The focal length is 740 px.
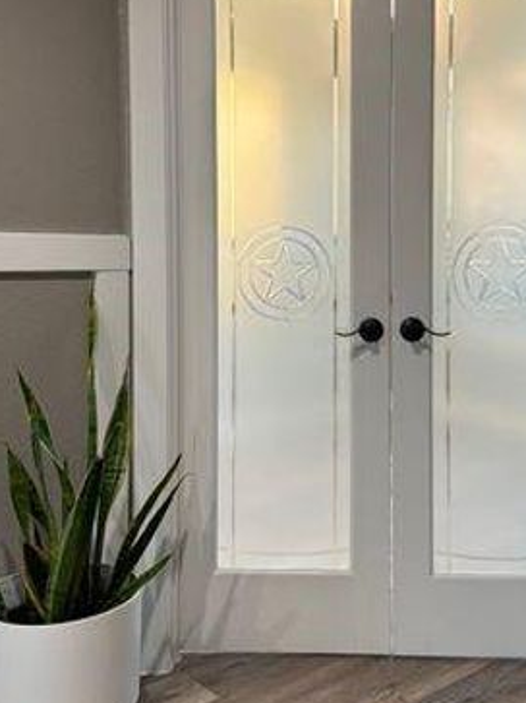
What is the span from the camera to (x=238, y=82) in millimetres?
1926

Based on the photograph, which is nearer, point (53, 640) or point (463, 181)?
point (53, 640)

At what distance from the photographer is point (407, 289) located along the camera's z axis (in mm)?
1912

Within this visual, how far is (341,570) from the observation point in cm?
205

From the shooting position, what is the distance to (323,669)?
6.62 ft

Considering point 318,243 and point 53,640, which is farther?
point 318,243

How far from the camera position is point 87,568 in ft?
5.48

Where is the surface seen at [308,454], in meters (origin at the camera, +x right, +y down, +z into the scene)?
(0.13, 0.27, 2.03)

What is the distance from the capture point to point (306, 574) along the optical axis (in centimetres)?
206

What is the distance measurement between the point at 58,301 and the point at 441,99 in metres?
1.10

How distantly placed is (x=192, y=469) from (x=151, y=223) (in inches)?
25.9

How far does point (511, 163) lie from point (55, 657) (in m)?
1.54

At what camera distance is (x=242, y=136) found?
6.38 feet

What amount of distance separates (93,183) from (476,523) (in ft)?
4.40

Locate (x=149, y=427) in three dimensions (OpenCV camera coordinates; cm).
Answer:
(-28, 19, 195)

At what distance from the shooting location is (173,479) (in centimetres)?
200

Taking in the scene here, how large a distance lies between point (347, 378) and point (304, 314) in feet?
0.67

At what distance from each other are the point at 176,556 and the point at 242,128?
115cm

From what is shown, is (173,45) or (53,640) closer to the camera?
(53,640)

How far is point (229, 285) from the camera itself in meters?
1.99

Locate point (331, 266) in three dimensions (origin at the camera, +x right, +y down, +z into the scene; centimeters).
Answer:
(18, -23, 195)
